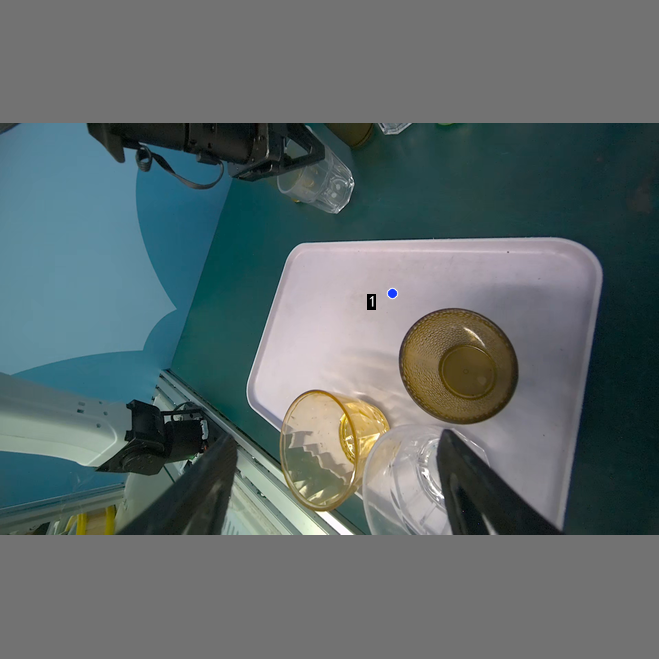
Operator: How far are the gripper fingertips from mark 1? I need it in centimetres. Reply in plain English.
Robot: approx 22.3 centimetres
